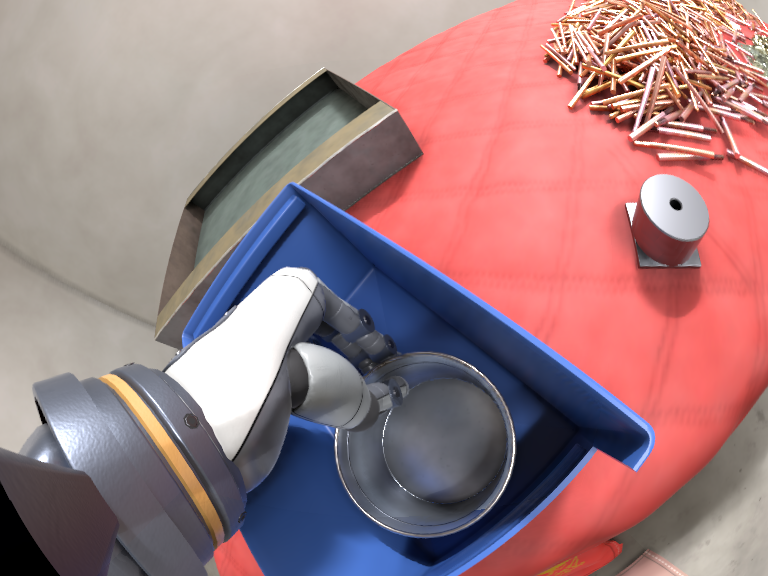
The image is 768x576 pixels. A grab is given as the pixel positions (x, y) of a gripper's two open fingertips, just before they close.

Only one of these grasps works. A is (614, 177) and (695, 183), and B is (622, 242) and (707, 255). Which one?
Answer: B

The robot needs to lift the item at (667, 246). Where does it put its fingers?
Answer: [[623, 246], [710, 241]]

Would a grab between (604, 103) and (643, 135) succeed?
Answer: No

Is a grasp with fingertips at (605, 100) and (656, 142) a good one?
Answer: No

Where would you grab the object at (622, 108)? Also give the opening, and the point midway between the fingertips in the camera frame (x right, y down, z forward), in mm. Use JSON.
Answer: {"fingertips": [[646, 68], [688, 96]], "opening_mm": 66, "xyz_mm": [302, -221, 144]}

